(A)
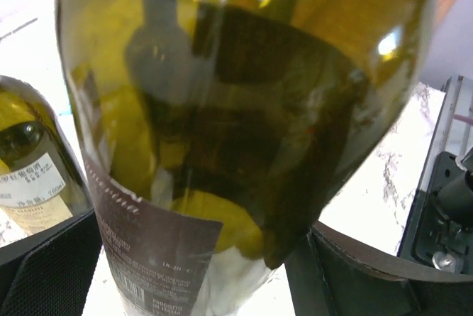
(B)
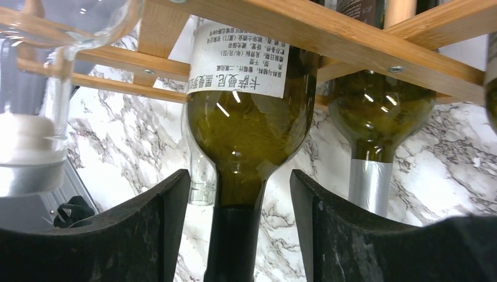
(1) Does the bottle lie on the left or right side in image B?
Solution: Right.
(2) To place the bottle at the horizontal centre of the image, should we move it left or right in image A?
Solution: Right.
